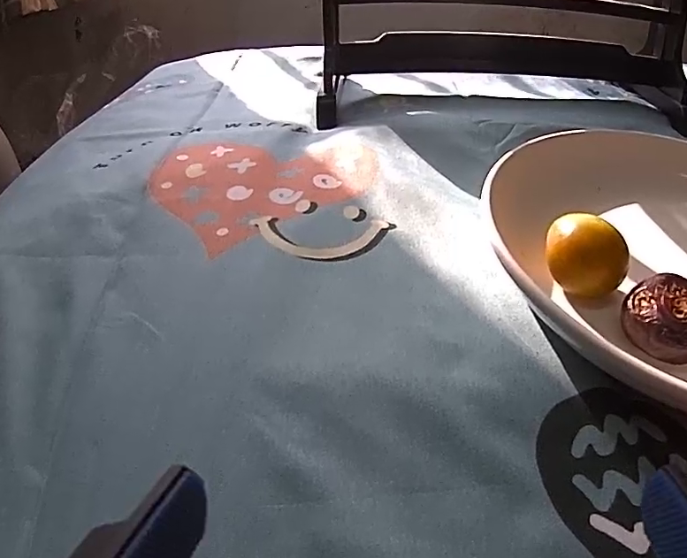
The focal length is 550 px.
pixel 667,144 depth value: 0.328 m.
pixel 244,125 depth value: 0.444 m.
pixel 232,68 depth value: 0.605 m.
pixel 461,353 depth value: 0.229 m.
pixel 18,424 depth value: 0.206 m.
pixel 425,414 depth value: 0.204 m.
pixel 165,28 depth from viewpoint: 1.036 m.
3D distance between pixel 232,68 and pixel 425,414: 0.529 m.
